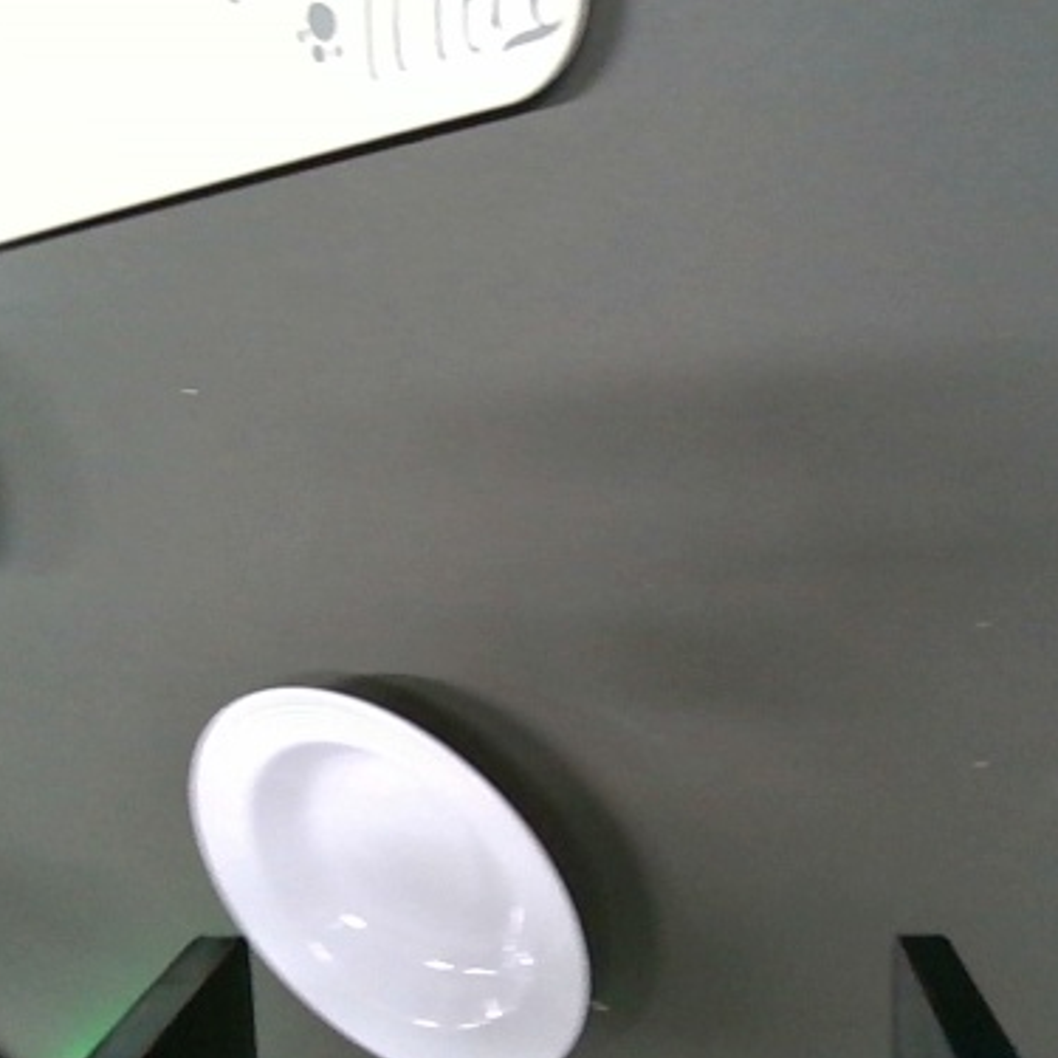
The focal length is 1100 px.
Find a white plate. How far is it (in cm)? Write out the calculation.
Position in the image: (379, 873)
Opposite edges: (219, 714), (562, 1057)
Apparent size = sqrt((562 - 219)**2 + (1057 - 714)**2) = 485 px
Actual size ~ 21.8 cm
Distance = focal length * actual size / apparent size = 1100 * 21.8 / 485 = 49.4 cm
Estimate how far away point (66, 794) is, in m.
0.662
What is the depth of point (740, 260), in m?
0.337
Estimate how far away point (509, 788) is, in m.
0.482
